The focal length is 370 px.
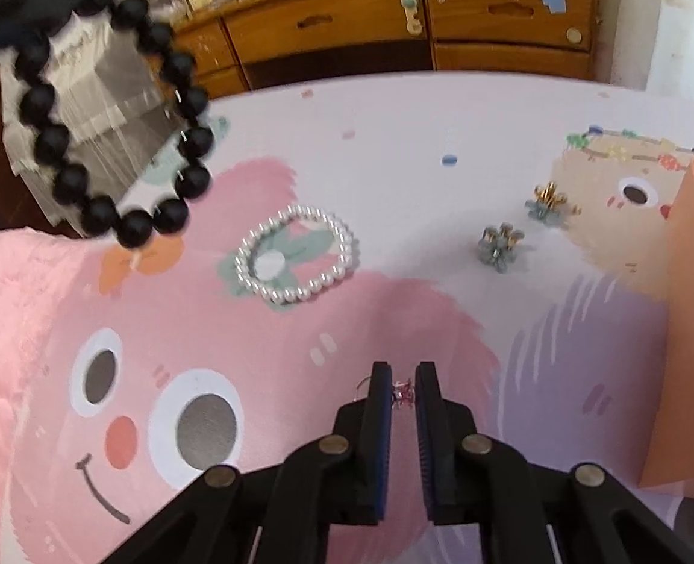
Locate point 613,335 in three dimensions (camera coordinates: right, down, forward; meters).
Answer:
(0.123, 0.026, 0.138)

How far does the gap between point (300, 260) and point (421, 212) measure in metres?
0.077

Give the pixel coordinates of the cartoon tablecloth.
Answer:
[401, 150]

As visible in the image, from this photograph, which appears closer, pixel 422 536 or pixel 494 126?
pixel 422 536

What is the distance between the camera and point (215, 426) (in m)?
0.172

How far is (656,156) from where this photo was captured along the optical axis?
18.8 cm

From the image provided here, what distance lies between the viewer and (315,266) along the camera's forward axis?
21.2 cm

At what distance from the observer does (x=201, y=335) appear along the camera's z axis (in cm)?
20.8

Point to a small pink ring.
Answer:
(402, 394)

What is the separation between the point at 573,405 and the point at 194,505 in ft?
0.476

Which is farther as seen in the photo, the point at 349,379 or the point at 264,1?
the point at 264,1

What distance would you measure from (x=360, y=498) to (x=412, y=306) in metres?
0.121

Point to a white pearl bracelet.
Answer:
(296, 263)

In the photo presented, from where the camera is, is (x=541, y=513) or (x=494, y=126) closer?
(x=541, y=513)

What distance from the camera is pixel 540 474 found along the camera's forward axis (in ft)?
0.214

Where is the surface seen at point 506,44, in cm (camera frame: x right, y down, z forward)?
(30.4, -48.3, 58.0)

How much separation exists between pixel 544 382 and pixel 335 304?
0.110 metres

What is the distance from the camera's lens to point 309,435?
0.157 metres

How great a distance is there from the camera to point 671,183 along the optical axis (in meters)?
0.172

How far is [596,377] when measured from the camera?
132 millimetres
